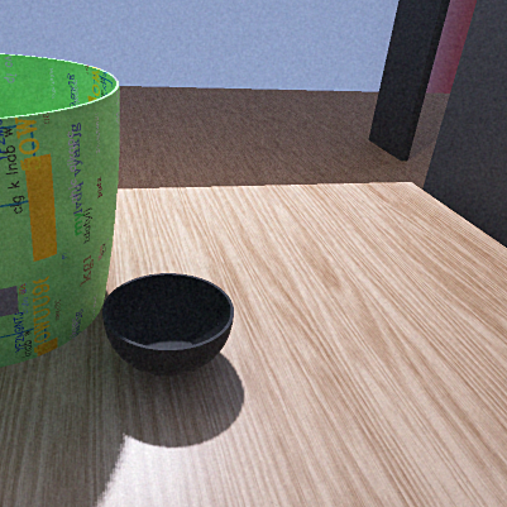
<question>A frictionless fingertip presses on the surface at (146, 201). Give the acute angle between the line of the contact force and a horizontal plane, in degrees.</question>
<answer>90°</answer>
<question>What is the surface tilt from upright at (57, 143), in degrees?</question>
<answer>1°</answer>
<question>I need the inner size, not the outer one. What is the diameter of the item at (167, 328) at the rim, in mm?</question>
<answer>102 mm</answer>
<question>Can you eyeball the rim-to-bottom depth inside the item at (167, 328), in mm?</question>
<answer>49 mm</answer>
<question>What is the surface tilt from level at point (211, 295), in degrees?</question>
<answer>83°</answer>
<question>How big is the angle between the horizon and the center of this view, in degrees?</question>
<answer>29°</answer>
